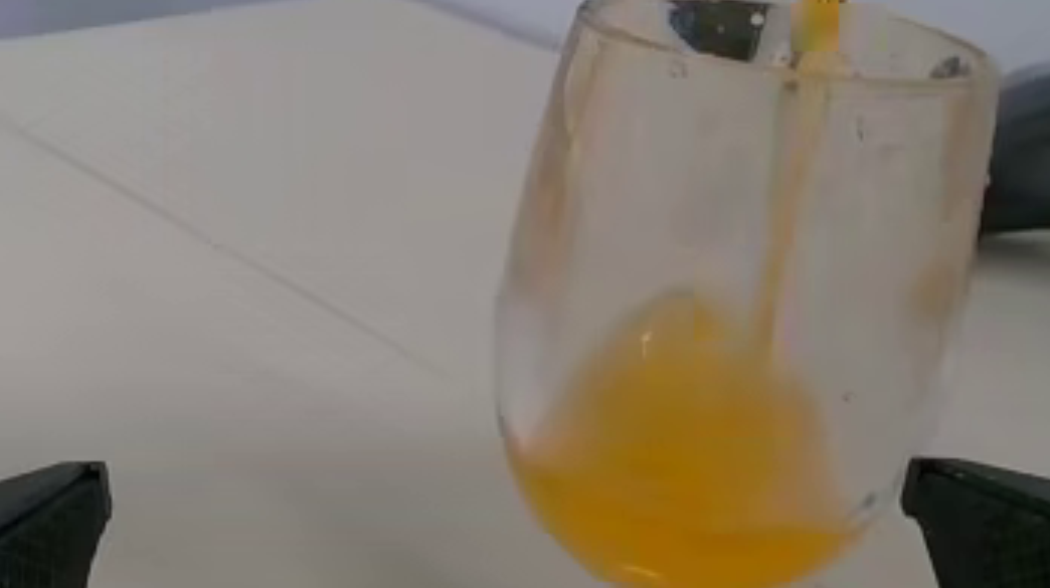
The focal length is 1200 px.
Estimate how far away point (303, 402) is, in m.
0.404
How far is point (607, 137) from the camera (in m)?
0.161
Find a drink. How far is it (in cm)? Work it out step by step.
Position in the image: (677, 465)
Edges: (588, 361), (788, 583)
Size in the image = sqrt((788 - 588)^2 + (583 - 361)^2) = 299 px
Actual size: about 4.6 cm
Distance = focal length * actual size / size in the image = 1200 * 4.6 / 299 = 18.5 cm
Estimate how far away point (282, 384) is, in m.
0.413
